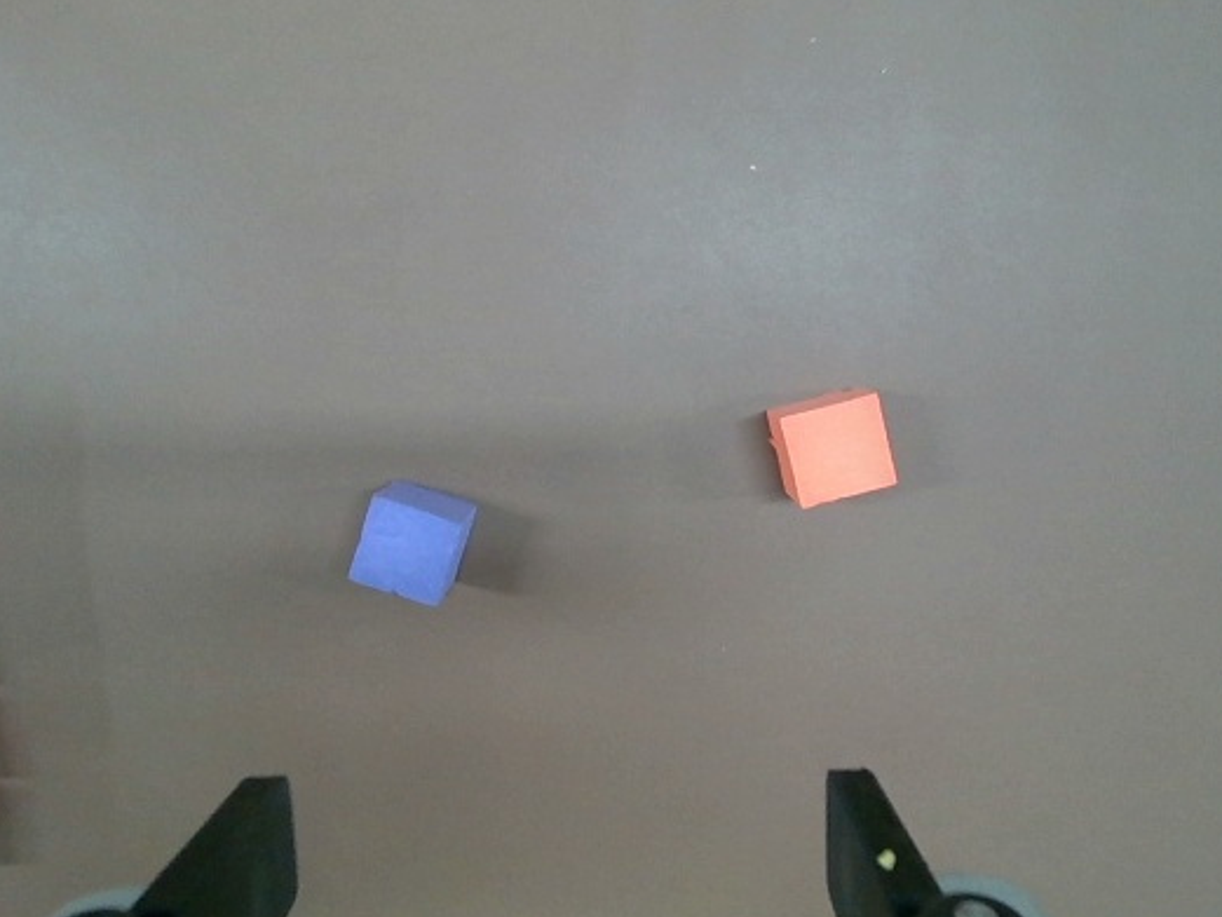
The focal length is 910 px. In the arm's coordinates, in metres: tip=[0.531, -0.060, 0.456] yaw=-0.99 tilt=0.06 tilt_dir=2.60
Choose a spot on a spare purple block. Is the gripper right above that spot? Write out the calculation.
Spare purple block: at (411, 542)
Spot straight below the gripper: (633, 447)
Error right in the image ≈ -0.139 m
Error up in the image ≈ -0.052 m
Image right, in the arm's axes = (cos(yaw), sin(yaw)) = (cos(-0.99), sin(-0.99)) = (0.549, -0.836)
Image up, in the arm's axes = (-sin(yaw), cos(yaw)) = (0.836, 0.549)
Move = error right × image right + error up × image up = -0.139 × (0.549, -0.836) + (-0.052) × (0.836, 0.549) = (-0.120, 0.088) m
New position = tip + move = (0.531, -0.060) + (-0.120, 0.088) = (0.411, 0.028) m
Length of the move = √((-0.120)² + 0.088²) = 0.149 m
Lined up (within 0.02 m)? 0.149 ≥ 0.02, so no
